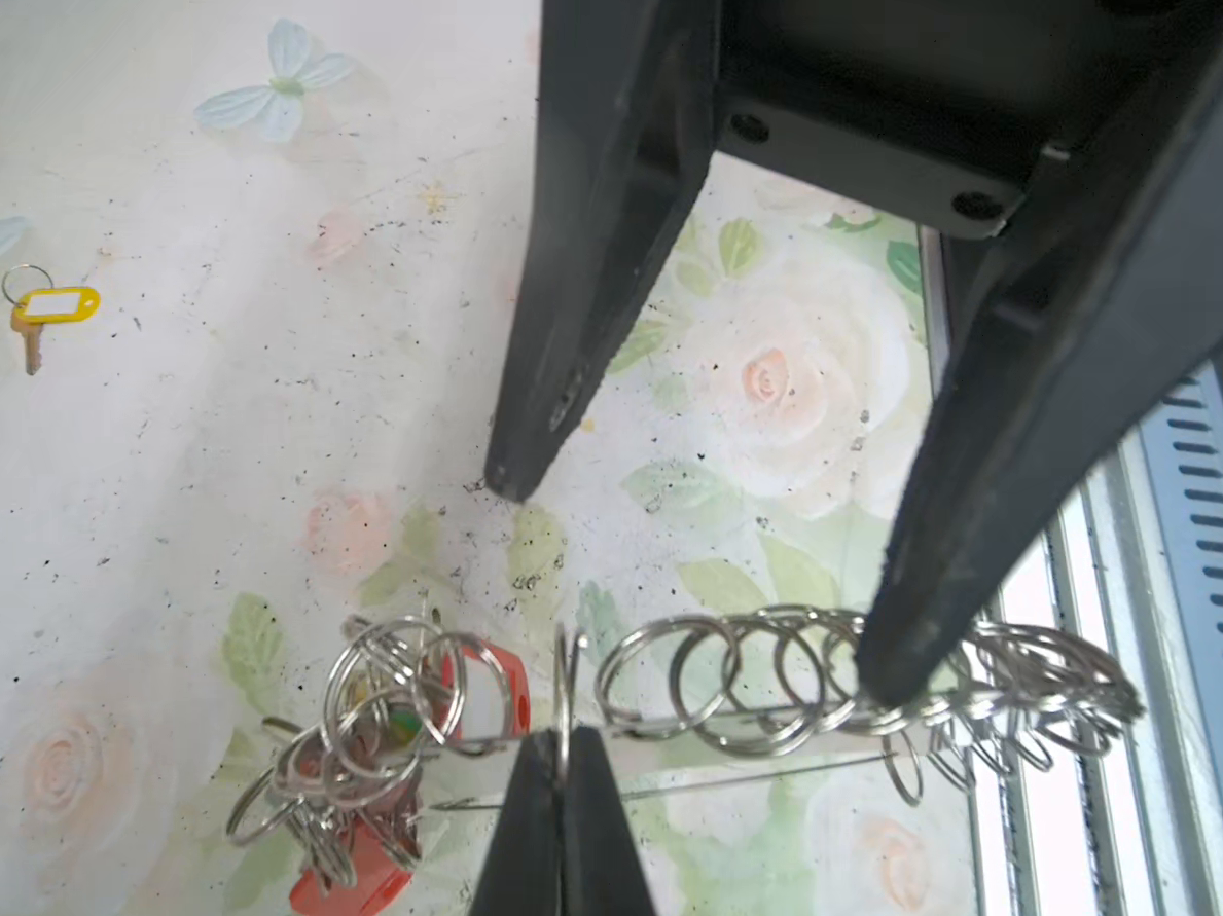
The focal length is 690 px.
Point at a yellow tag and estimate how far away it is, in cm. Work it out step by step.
Position in the image: (57, 305)
Opposite edges: (15, 307), (98, 303)
Size in pixels = sqrt((98 - 15)**2 + (307 - 303)**2) = 83 px
True size ~ 5.4 cm
Depth = focal length * true size / size in pixels = 690 * 5.4 / 83 = 44.9 cm
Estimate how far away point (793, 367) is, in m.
0.360
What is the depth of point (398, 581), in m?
0.332
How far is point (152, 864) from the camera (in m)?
0.290
